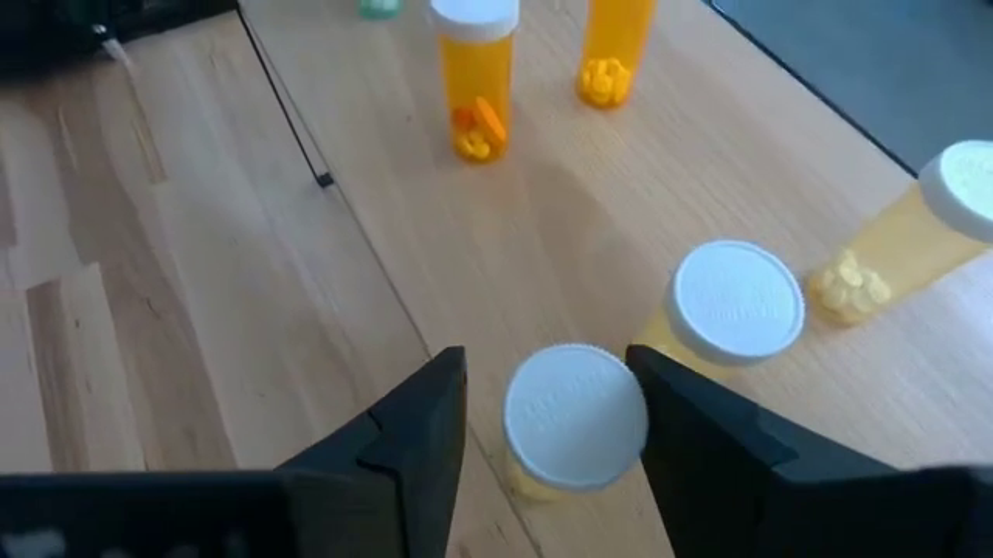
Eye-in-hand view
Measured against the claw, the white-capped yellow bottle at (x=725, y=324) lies right.
